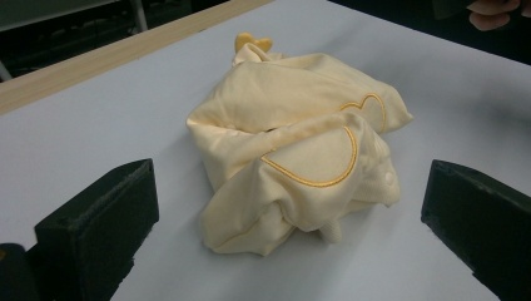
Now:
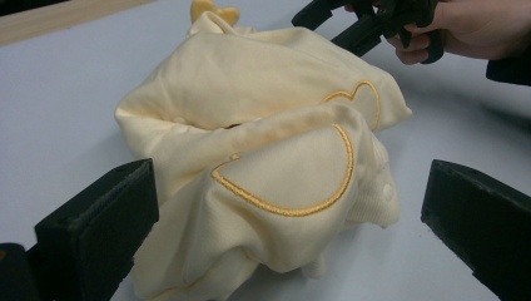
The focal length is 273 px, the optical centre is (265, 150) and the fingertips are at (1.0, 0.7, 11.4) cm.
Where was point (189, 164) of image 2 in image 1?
[242, 156]
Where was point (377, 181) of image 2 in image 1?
[379, 169]
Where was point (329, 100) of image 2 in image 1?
[343, 110]
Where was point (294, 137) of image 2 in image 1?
[315, 136]
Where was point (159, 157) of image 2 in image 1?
[220, 152]
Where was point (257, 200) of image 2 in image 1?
[290, 174]
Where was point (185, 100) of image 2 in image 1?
[236, 112]
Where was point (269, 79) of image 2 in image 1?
[297, 95]
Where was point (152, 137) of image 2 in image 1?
[214, 138]
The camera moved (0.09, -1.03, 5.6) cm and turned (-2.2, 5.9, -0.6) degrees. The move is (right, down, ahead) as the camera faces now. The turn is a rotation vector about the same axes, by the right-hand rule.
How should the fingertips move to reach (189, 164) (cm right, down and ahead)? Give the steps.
Match in image 1: (242, 156)
Lens distortion: small
Corrected for the turn = (242, 156) rotated by (2.2, -5.9, 0.6) degrees = (213, 145)
Disparity in x = 213 - 189 = 24 px
Pixels from centre = 213 - 265 = -52 px
Depth = (focal length × move right - pixels from centre × move ahead) / disparity = (273 × 0.09 - (-52) × 5.6) / 24 = (24.57 - (-291.2)) / 24 = 315.77 / 24 = 13.2 cm
Right of the camera = (x - centre x) × depth / focal length = (189 - 265) × 13.2 / 273 = -3.7 cm
Down from the camera = (y - centre y) × depth / focal length = (164 - 150) × 13.2 / 273 = 0.7 cm
From the fingertips = (right, down, depth) - fingertips = (-3.7, 0.7, 13.2) - (1.0, 0.7, 11.4) = (-4.7, 0.0, 1.8) cm
Between the fingers? no
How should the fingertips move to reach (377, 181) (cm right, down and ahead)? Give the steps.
Match in image 1: (379, 169)
Lens distortion: small
Corrected for the turn = (379, 169) rotated by (2.2, -5.9, 0.6) degrees = (347, 159)
Disparity in x = 347 - 377 = -30 px
Pixels from centre = 347 - 265 = 82 px
Depth = (focal length × move right - pixels from centre × move ahead) / disparity = (273 × 0.09 - 82 × 5.6) / (-30) = (24.57 - 459.2) / (-30) = -434.63 / (-30) = 14.5 cm
Right of the camera = (x - centre x) × depth / focal length = (377 - 265) × 14.5 / 273 = 5.9 cm
Down from the camera = (y - centre y) × depth / focal length = (181 - 150) × 14.5 / 273 = 1.6 cm
From the fingertips = (right, down, depth) - fingertips = (5.9, 1.6, 14.5) - (1.0, 0.7, 11.4) = (4.9, 0.9, 3.1) cm
Between the fingers? no
